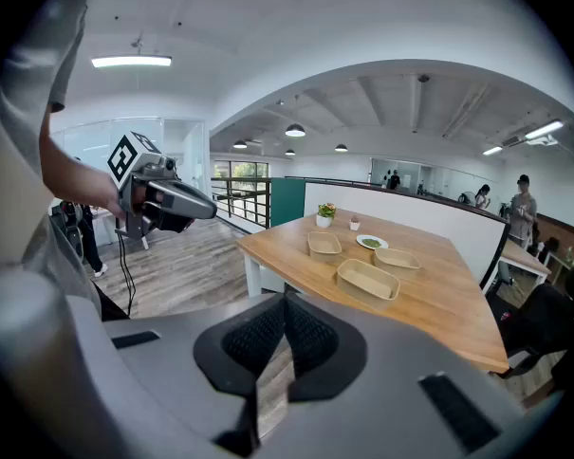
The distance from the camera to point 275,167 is 6.084 metres.
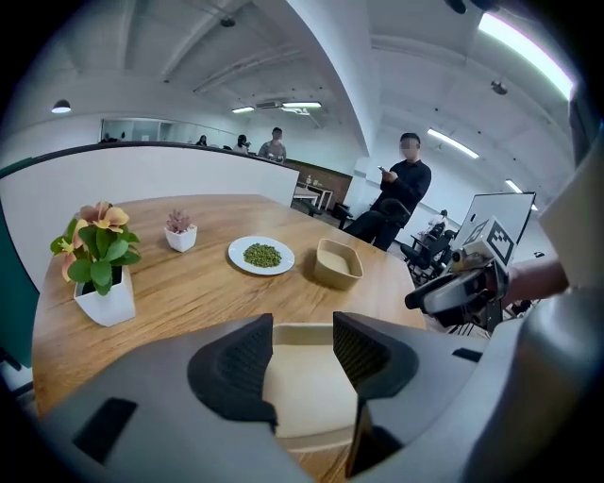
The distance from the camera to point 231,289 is 0.226 metres.
